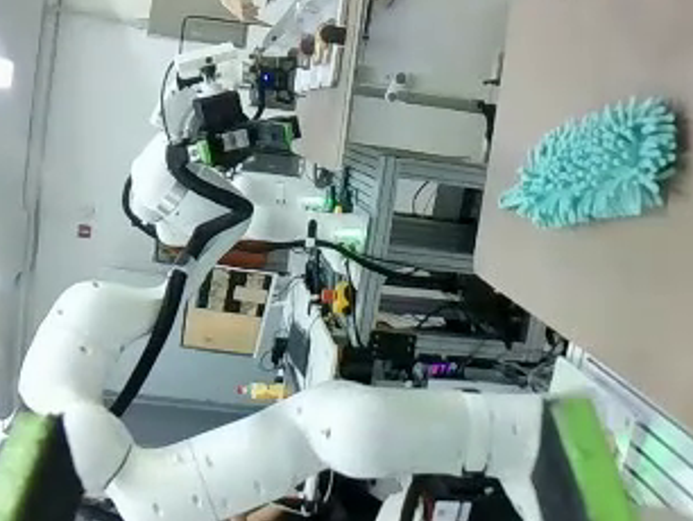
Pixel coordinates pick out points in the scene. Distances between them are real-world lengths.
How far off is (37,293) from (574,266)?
5.349 m

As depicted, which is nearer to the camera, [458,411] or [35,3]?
[458,411]

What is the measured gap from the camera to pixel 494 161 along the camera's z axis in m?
1.178

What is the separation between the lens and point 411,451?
0.981 m

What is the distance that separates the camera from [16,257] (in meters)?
5.286

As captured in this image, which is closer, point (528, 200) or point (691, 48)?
point (691, 48)

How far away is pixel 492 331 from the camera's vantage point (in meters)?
2.671

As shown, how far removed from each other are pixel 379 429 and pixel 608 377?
331mm

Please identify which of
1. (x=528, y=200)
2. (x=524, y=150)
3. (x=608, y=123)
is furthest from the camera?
(x=524, y=150)

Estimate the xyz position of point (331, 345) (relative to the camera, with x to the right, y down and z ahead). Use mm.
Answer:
(-47, 282, 2705)

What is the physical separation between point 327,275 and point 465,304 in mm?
490

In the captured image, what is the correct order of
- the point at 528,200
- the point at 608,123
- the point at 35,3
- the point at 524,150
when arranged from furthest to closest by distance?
1. the point at 35,3
2. the point at 524,150
3. the point at 528,200
4. the point at 608,123

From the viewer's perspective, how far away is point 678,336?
0.687m

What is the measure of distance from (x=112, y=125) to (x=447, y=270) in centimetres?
382.5

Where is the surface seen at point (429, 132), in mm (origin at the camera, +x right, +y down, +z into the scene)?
(421, -639, 4068)

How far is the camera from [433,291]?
2824 mm

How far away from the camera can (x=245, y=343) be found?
10.882ft

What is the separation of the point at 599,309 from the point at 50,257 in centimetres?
536.7

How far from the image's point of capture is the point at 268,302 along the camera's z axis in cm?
335.5

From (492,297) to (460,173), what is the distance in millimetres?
432

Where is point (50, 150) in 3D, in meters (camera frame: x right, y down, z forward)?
(-2.128, -0.785, 5.598)

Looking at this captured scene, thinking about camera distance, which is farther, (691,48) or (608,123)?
(608,123)

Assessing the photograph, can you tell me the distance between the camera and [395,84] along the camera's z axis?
2.418 metres
